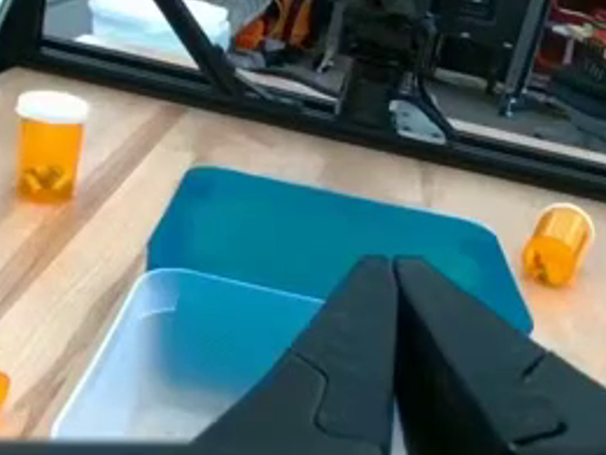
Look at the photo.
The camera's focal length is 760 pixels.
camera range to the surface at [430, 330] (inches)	3.2
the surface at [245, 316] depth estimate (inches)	13.4
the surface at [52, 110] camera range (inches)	19.1
